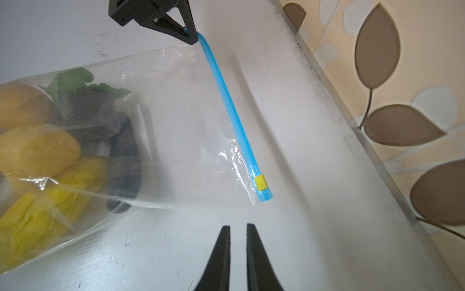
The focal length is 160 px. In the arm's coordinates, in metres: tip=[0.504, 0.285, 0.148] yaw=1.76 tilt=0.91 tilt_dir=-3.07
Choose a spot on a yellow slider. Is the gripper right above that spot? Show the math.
Yellow slider: at (261, 182)
Where the gripper would land: (222, 227)
Offset right in the image ~ 0.039 m
Offset up in the image ~ 0.042 m
Image right, in the arm's axes = (cos(yaw), sin(yaw)) = (cos(1.76), sin(1.76)) = (-0.188, 0.982)
Image up, in the arm's axes = (-sin(yaw), cos(yaw)) = (-0.982, -0.188)
Move = offset right * image right + offset up * image up = 0.039 * (-0.188, 0.982) + 0.042 * (-0.982, -0.188) = (-0.049, 0.030) m
New position = tip + move = (0.504, 0.285) + (-0.049, 0.030) = (0.455, 0.315) m
Distance to move = sqrt((-0.049)**2 + 0.030**2) = 0.057 m
Lined up (within 0.02 m)? 0.057 >= 0.02, so no
